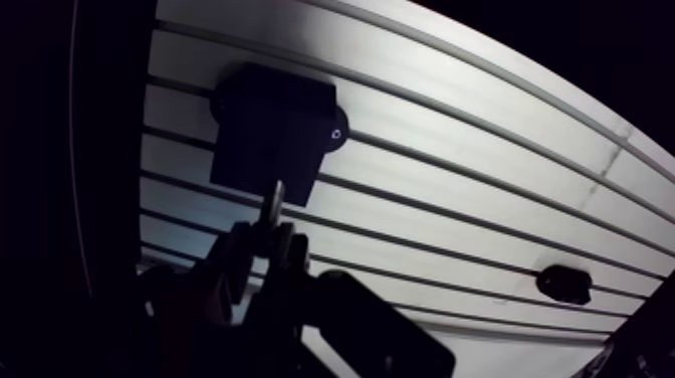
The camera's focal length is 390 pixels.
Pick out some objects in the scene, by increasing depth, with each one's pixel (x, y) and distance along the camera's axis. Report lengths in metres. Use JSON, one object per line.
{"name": "small black plastic part", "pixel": [275, 125], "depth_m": 0.248}
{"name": "small black plastic part", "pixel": [558, 282], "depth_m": 0.429}

